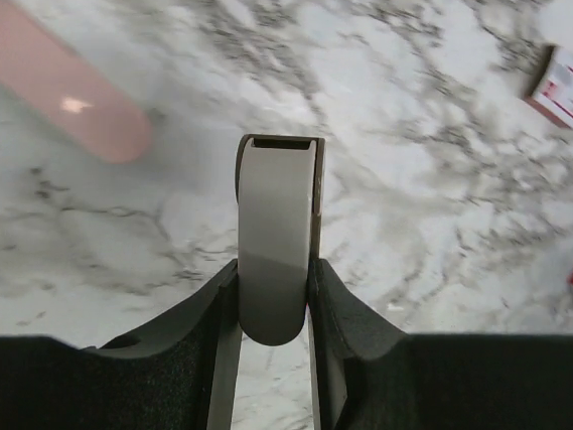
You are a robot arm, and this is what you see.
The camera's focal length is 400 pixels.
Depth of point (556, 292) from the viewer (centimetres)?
40.9
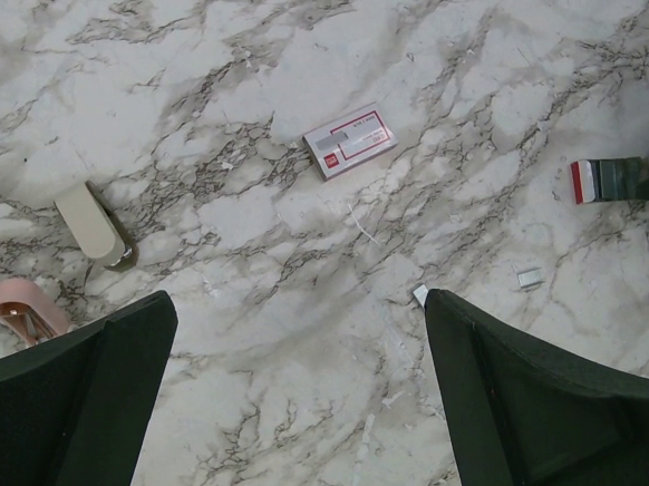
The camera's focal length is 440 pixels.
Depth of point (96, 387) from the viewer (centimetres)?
9.5
